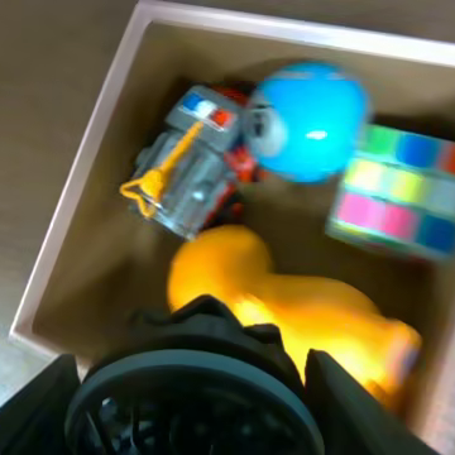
What gripper opening do I need for the toy located at x=307, y=105? Round it.
=> Best guess: 5 cm.
please estimate depth for the toy located at x=307, y=105
Round it.
=> Estimated at 19 cm.
